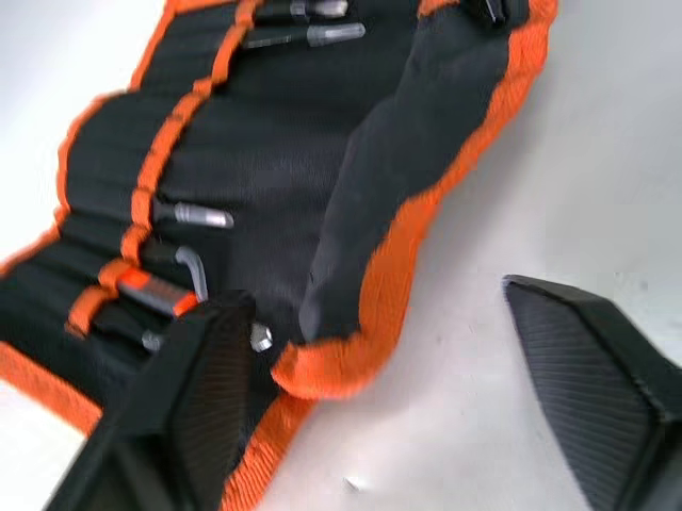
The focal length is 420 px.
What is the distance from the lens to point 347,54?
0.520ft

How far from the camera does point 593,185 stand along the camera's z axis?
0.336 feet

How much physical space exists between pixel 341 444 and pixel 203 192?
0.103 m

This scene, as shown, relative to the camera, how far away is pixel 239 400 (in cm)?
8.2

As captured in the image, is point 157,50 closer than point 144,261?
No

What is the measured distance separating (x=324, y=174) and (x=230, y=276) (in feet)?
0.154

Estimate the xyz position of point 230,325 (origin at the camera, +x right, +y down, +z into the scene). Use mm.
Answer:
(-21, 13, 79)

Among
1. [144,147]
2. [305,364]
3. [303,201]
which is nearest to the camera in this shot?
[305,364]

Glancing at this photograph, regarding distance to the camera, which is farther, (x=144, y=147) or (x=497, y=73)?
(x=144, y=147)

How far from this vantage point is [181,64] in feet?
0.672

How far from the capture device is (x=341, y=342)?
9.1cm

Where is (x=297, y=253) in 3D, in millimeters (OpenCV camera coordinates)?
(-13, 0, 126)

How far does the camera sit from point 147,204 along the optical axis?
170 mm

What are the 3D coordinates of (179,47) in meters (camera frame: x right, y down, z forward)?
(-0.082, -0.105, 0.211)

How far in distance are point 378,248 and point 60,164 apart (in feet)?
0.591

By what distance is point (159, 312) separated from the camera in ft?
0.497

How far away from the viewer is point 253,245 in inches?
5.49

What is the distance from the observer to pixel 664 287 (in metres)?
0.087

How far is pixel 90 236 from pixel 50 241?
26 mm

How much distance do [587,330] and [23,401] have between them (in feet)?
0.638

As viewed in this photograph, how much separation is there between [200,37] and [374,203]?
0.159m

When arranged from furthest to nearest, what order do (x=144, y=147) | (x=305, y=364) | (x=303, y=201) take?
1. (x=144, y=147)
2. (x=303, y=201)
3. (x=305, y=364)
